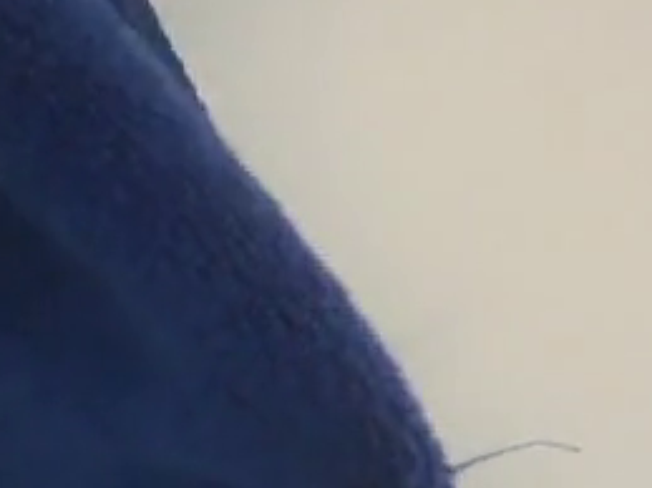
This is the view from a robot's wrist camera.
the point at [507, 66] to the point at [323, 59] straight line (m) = 0.05
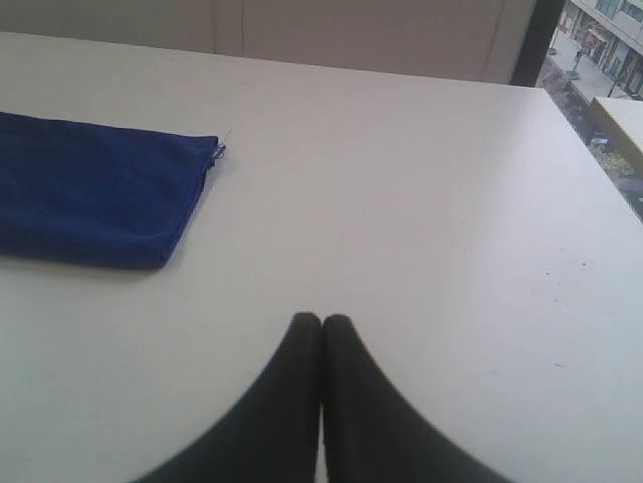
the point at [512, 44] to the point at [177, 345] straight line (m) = 0.88
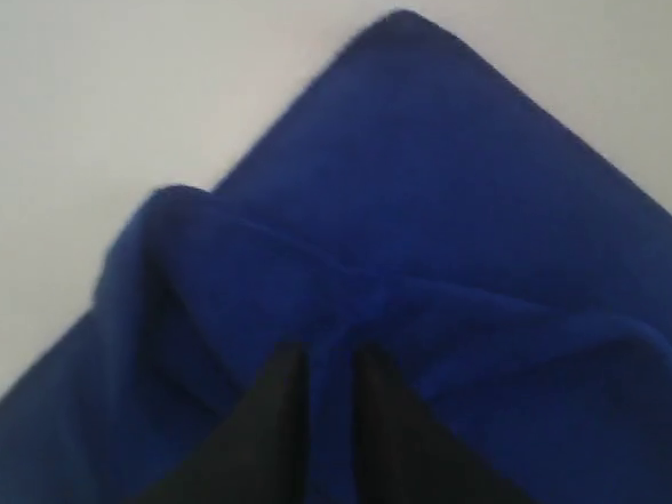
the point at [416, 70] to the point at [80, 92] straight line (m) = 0.16
